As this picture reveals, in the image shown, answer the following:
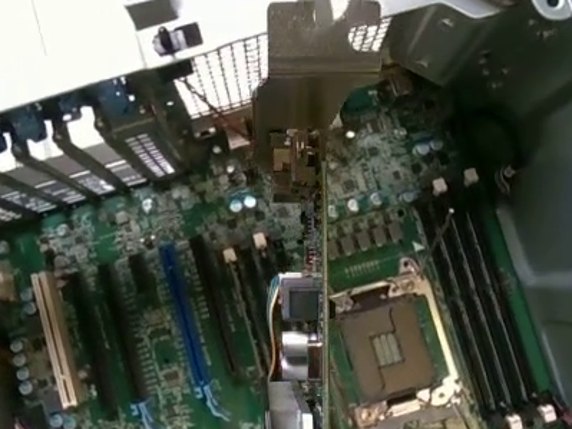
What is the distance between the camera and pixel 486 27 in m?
0.259

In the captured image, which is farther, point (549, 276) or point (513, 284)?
point (513, 284)

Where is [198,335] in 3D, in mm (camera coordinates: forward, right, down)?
(352, -56, 77)

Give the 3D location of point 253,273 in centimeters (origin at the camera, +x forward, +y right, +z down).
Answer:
(35.6, -2.1, 3.7)

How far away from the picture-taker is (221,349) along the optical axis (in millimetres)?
347

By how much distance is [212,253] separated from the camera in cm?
36.1

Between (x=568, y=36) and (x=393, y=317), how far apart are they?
0.186 m

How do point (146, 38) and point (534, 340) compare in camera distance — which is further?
point (534, 340)

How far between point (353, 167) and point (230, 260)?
0.102m

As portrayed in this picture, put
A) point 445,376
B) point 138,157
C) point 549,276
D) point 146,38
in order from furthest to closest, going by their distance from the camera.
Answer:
point 445,376 > point 549,276 > point 138,157 > point 146,38

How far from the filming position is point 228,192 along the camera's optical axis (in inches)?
14.50

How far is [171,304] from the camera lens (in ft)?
1.166

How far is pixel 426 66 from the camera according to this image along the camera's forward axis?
31.3 cm

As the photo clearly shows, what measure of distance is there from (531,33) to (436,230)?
140 millimetres

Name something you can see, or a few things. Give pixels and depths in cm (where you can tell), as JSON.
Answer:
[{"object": "motherboard", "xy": [146, 369], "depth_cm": 34.9}, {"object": "open cpu socket", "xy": [382, 349], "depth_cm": 35.3}, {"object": "gpu", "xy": [293, 324]}]

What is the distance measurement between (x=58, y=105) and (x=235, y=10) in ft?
0.313

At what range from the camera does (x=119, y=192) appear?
0.367 metres

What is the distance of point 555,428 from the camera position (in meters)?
0.349
